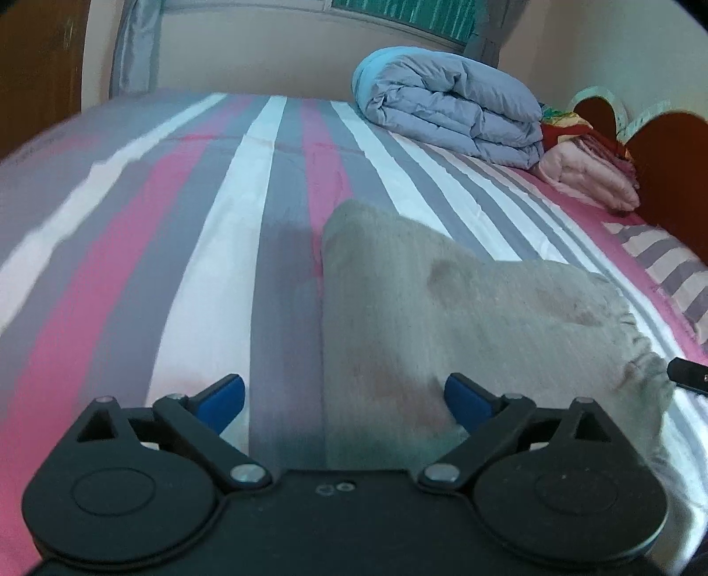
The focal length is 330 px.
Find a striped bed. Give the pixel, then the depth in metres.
177,248, 0.241 m

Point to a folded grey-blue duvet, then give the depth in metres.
452,107, 0.721 m

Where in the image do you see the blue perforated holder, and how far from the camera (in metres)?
Not in frame

